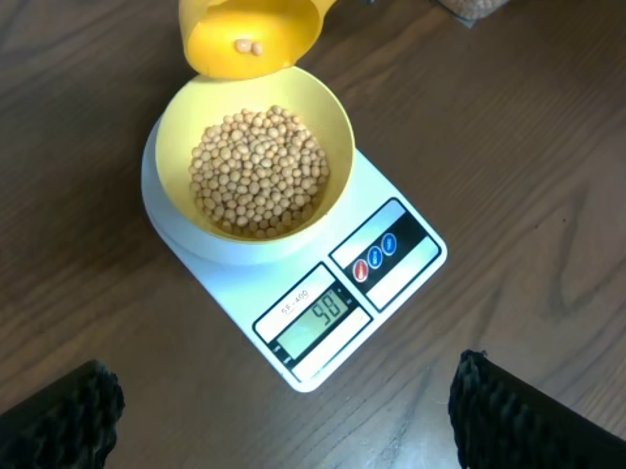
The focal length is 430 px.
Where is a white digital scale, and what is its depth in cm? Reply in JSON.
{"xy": [307, 301], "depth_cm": 29.6}
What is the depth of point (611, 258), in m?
0.331
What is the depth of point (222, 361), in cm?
30.4
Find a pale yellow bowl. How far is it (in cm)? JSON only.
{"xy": [209, 98], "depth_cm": 27.7}
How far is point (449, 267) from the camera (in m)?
0.325
